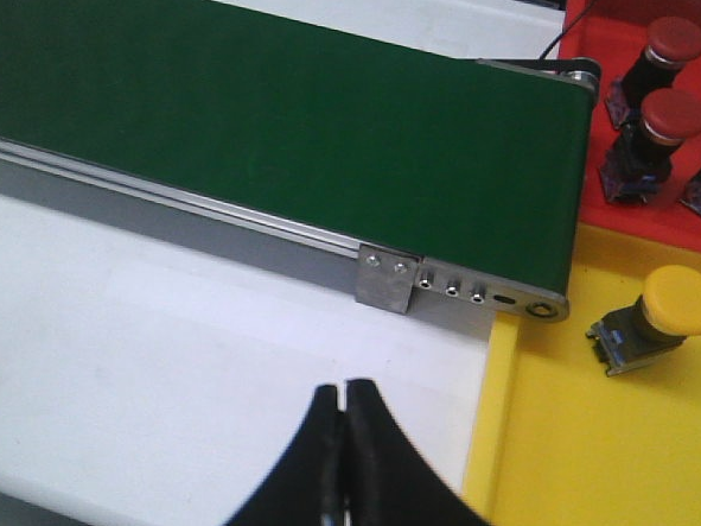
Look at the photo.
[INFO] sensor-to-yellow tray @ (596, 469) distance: 32.5 cm.
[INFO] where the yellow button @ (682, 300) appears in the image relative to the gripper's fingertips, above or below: Above.
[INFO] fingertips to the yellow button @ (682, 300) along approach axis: 17.1 cm.
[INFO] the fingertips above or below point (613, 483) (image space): Above.
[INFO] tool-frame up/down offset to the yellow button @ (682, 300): Down 4.6 cm.
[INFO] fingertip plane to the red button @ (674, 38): 31.4 cm.
